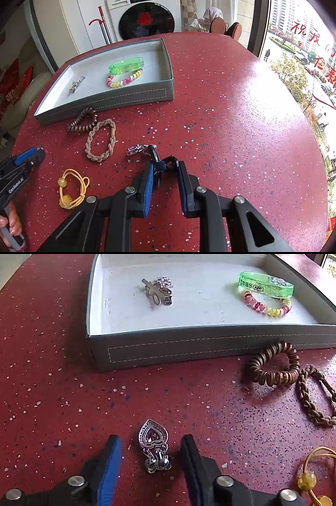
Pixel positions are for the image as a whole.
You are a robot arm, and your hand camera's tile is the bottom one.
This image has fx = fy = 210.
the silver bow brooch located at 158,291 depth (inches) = 8
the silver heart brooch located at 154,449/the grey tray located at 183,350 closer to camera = silver heart brooch
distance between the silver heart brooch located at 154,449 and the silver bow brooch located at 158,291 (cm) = 17
